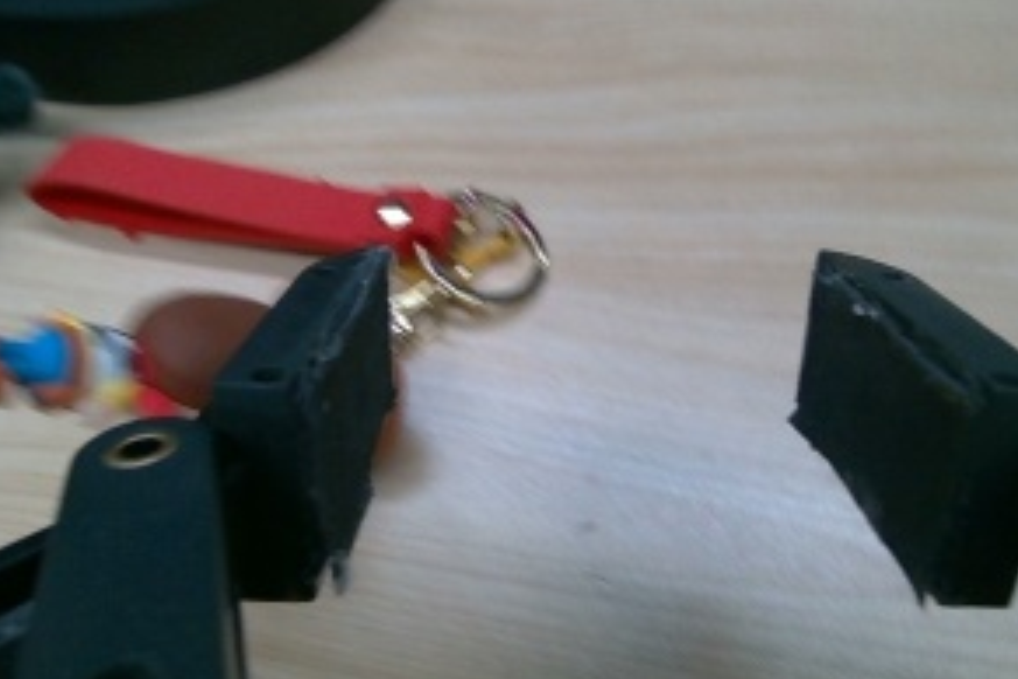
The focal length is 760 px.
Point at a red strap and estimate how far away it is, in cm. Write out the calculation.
Pixel: (120, 183)
Edge pixels: (236, 244), (249, 168)
Size in the image = sqrt((249 - 236)^2 + (244 - 168)^2) = 77 px
Actual size: about 1.9 cm
Depth = focal length * actual size / size in the image = 760 * 1.9 / 77 = 18.8 cm
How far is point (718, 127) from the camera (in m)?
0.20
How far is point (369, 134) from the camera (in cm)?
20.6
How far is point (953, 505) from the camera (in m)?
0.07
